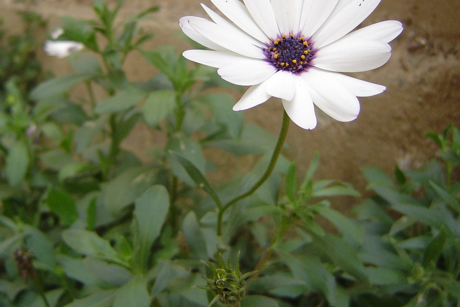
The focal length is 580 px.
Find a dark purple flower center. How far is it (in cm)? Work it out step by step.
Location: (289, 53)
Endpoints: (265, 51), (312, 55)
Apparent size = √((312 - 265)² + (55 - 51)²) = 47 px
Actual size ≈ 1.4 cm
Distance from the camera = focal length × actual size / apparent size = 580 × 1.4 / 47 = 17.3 cm
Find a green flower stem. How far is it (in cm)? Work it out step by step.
Location: (262, 178)
Endpoints: (217, 236), (289, 117)
Apparent size = √((289 - 217)² + (236 - 117)²) = 139 px
Actual size ≈ 3.9 cm
Distance from the camera = focal length × actual size / apparent size = 580 × 3.9 / 139 = 16.3 cm
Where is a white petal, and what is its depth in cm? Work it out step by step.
Location: (226, 37)
Endpoints: (182, 18), (262, 53)
Apparent size = √((262 - 182)² + (53 - 18)²) = 87 px
Actual size ≈ 2.5 cm
Distance from the camera = focal length × actual size / apparent size = 580 × 2.5 / 87 = 16.7 cm
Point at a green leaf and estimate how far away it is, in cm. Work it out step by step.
Location: (149, 220)
Endpoints: (139, 265), (158, 185)
Apparent size = √((158 - 139)² + (265 - 185)²) = 82 px
Actual size ≈ 3.1 cm
Distance from the camera = focal length × actual size / apparent size = 580 × 3.1 / 82 = 21.9 cm
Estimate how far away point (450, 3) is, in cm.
24.7
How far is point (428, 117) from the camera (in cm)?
26.1
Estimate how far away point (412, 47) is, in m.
0.27
